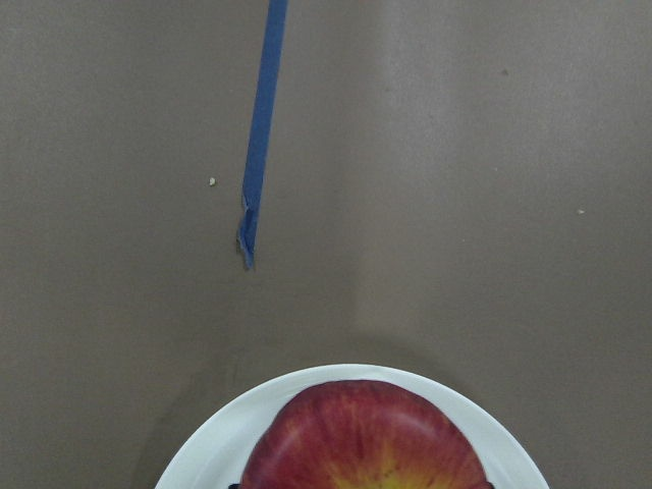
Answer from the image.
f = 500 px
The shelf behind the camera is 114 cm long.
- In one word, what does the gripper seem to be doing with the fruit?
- Grasping
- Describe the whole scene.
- A red and yellow apple sits on a white plate at the bottom of the view, partly cut off by the edge. The plate rests on a plain brownish-grey surface with a strip of blue tape running down from the top. A few tiny specks are scattered on the surface.
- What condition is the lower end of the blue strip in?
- Crumpled and twisted
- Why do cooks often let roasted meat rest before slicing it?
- Resting helps the meat keep more of its juices when it is cut.
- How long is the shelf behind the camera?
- The shelf is 114 cm long.
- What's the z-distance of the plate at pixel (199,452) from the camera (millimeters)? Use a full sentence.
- The picture puts the plate at pixel (199,452) at a depth of 215 mm.
